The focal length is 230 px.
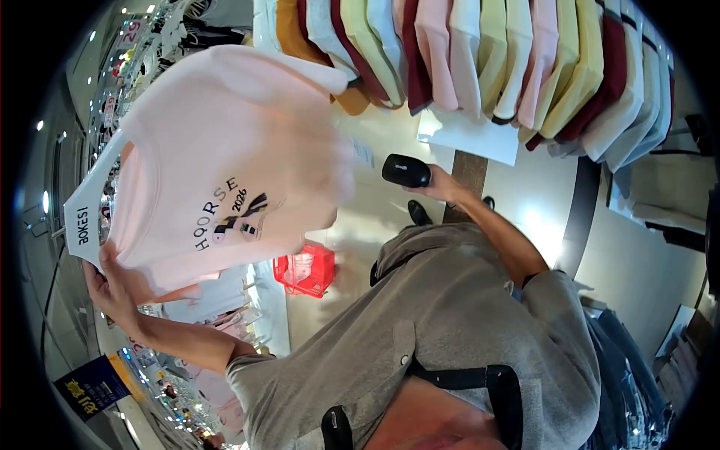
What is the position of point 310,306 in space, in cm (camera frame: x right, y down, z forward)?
(-60.1, 63.7, 215.4)

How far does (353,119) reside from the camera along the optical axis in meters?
1.55

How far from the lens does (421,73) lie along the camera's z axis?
11.69 inches

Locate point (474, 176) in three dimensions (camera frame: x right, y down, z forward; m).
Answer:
(0.630, -0.403, 1.273)

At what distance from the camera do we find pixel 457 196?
1.430ft

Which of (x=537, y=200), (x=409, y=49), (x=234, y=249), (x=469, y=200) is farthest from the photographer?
(x=537, y=200)

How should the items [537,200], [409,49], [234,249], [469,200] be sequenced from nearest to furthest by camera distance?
[409,49], [234,249], [469,200], [537,200]

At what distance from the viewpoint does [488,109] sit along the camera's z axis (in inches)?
11.74

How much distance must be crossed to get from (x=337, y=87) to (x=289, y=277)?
1.84 m

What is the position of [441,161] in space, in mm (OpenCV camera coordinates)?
(445, -511, 1355)

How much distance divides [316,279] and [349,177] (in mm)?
1450

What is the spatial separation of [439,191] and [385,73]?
10.13 inches

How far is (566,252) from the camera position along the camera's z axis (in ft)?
3.81

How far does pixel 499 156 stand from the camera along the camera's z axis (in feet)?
3.73

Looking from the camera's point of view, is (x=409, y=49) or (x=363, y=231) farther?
(x=363, y=231)

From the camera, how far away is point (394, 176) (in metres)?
0.46

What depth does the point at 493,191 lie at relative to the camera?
4.299ft

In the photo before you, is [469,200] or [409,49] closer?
[409,49]

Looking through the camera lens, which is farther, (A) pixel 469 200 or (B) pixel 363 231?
(B) pixel 363 231

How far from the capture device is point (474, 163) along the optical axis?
1260 millimetres

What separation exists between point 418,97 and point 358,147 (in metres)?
0.19

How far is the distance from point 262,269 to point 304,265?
2.721ft

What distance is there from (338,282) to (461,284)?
1675 mm
